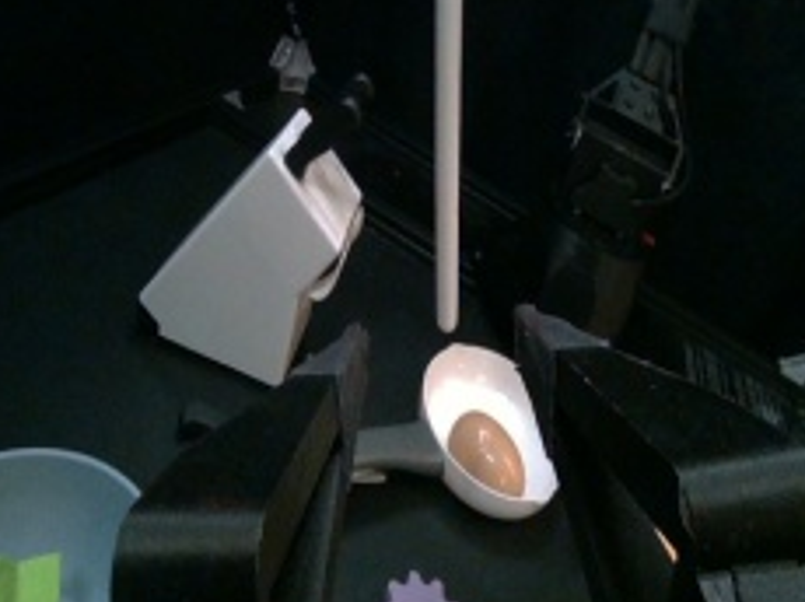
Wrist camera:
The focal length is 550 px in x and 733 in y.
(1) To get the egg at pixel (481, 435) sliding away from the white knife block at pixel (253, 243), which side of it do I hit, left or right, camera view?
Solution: left
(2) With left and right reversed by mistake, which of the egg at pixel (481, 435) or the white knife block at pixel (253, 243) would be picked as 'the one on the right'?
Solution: the white knife block
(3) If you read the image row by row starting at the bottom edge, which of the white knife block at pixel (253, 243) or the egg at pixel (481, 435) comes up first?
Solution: the egg
